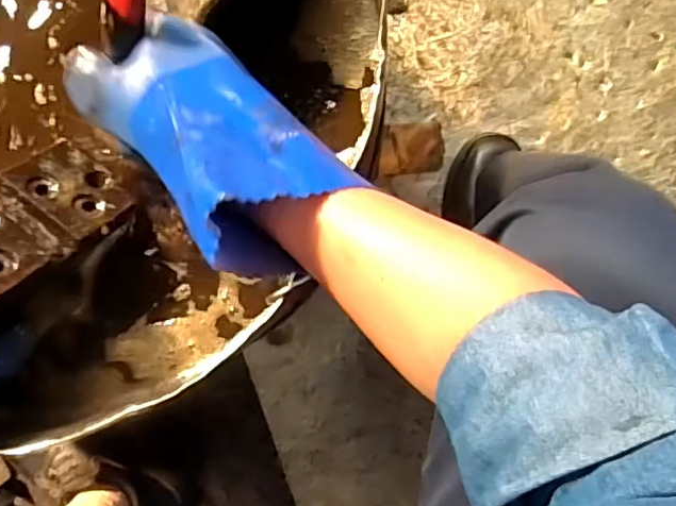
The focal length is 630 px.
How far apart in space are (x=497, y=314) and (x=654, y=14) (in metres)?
0.68

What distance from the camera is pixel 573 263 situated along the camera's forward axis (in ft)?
1.00

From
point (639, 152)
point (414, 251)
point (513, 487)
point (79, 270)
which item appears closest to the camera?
point (513, 487)

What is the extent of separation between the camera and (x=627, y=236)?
30.6 cm

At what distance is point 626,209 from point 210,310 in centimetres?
30.6

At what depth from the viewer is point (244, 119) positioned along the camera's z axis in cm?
31.5

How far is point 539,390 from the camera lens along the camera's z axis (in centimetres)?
22.7

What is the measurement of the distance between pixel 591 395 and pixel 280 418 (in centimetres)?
57.8

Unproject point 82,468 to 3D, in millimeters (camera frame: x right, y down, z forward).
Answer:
(-276, 234, 685)

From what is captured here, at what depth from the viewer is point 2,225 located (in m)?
0.41

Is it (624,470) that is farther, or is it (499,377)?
(499,377)

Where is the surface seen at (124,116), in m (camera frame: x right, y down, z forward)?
(-0.115, -0.073, 0.343)

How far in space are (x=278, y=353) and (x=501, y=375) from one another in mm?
532

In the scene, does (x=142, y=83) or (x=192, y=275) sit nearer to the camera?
(x=142, y=83)

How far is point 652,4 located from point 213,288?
642 mm

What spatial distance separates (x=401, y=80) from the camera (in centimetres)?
74.7

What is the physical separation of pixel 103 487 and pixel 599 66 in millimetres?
748

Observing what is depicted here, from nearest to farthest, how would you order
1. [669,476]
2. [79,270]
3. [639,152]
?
1. [669,476]
2. [79,270]
3. [639,152]

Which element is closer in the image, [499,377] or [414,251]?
[499,377]

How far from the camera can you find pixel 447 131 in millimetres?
749

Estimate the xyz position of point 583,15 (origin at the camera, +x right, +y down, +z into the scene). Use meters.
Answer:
(0.298, -0.288, 0.755)

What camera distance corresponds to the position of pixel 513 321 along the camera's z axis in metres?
0.24

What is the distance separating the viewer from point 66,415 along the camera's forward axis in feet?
1.58
